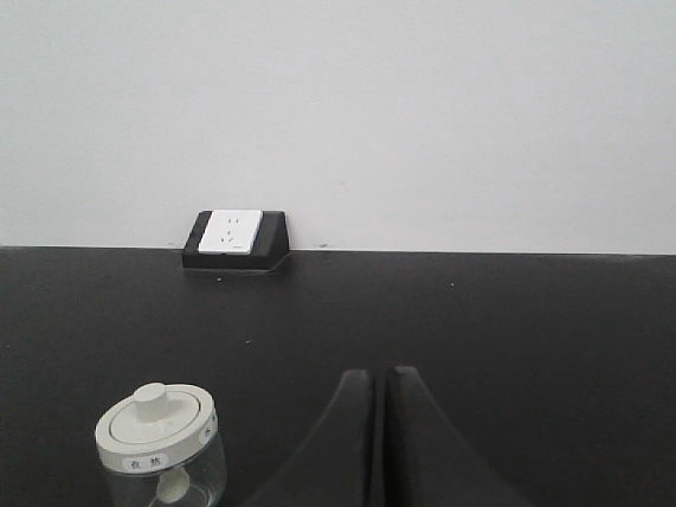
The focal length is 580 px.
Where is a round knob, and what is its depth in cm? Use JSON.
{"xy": [150, 397], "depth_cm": 40.1}
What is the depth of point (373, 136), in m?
0.88
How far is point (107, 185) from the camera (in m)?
0.99
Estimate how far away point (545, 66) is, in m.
0.80
